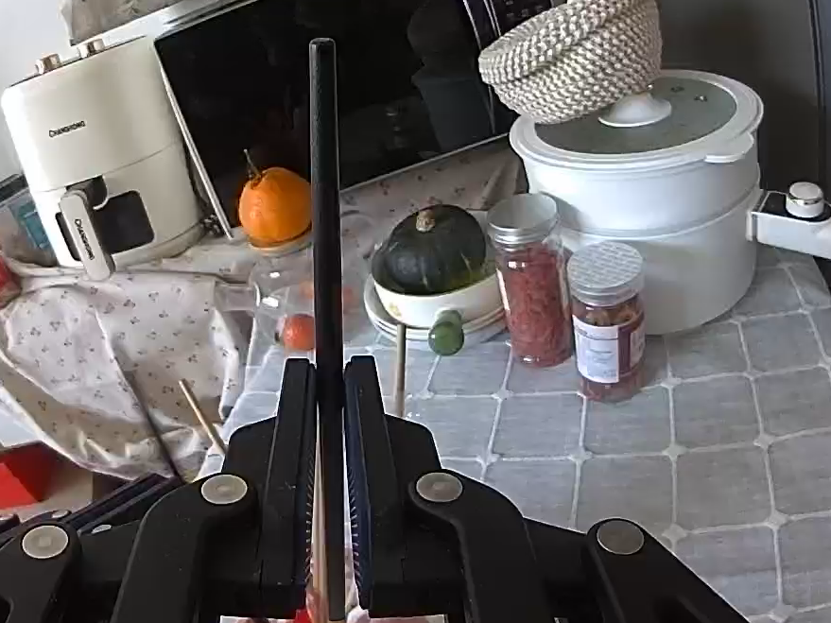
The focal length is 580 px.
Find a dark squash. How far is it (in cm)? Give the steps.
Location: (436, 250)
Edge pixels: (430, 206), (430, 294)
Apparent size = 294 - 206 = 88 px
Physical size ~ 8.6 cm
Distance from the camera = focal length * physical size / apparent size = 580 * 8.6 / 88 = 56.7 cm
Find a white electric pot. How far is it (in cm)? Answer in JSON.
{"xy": [662, 173], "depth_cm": 37.0}
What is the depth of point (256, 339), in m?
0.676
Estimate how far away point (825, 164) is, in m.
0.436
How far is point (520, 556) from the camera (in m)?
0.063
